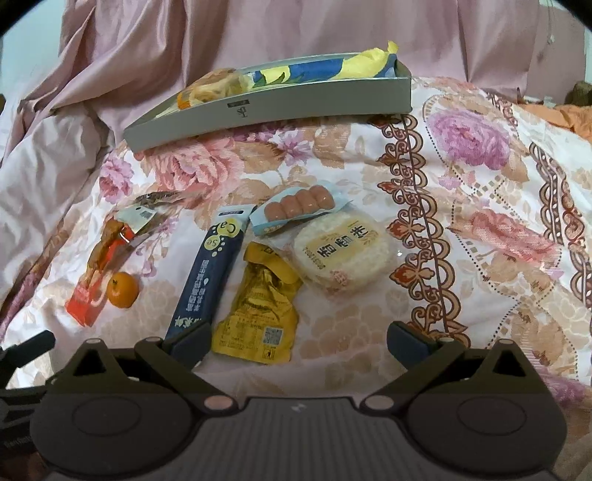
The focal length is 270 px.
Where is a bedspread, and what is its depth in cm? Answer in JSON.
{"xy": [480, 189], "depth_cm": 22.8}
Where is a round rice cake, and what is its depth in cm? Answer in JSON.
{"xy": [342, 249], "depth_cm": 19.9}
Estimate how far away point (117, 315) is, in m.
0.229
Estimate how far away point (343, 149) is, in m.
0.265
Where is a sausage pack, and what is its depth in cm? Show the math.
Position in the image: (295, 202)
Edges: (250, 220), (339, 190)
Size in pixels = sqrt((339 - 250)**2 + (220 - 190)**2) = 94 px
True size ~ 9.2 cm
Distance from the camera = focal length * true size / size in pixels = 270 * 9.2 / 94 = 26.4 cm
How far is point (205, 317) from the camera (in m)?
0.202
